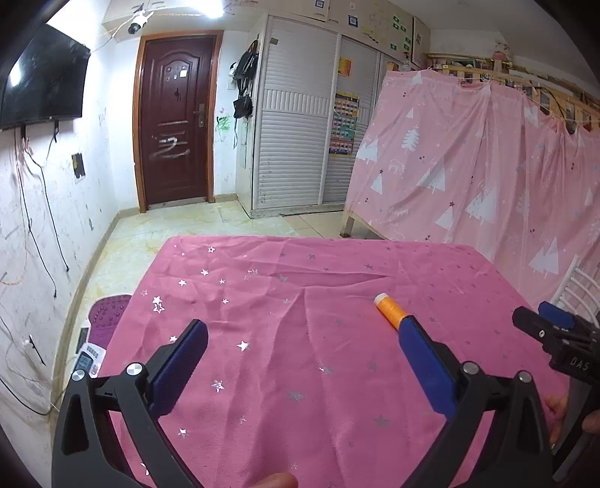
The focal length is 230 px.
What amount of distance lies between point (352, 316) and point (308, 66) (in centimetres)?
222.6

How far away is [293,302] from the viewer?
0.227m

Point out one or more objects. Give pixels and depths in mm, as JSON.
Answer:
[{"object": "purple mat", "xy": [108, 315], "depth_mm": 894}, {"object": "pink star-patterned tablecloth", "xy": [300, 375], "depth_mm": 157}]

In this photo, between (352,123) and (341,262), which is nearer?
(341,262)

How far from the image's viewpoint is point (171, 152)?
6.637 ft

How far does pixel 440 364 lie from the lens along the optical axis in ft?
0.225

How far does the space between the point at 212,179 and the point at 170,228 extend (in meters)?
0.796

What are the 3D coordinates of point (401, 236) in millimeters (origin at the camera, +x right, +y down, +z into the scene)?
(681, -129, 1463)

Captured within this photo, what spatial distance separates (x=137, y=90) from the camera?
1.405 metres

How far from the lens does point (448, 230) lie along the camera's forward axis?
3.868 ft

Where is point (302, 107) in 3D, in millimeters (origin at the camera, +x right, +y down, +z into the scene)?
(13, -1349, 1785)

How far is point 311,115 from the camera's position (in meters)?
1.863

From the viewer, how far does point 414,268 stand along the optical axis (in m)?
0.306

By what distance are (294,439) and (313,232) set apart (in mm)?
1980

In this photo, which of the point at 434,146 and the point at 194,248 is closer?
the point at 194,248

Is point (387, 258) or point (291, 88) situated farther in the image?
point (291, 88)

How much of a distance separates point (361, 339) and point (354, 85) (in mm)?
2551

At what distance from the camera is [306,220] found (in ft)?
7.424
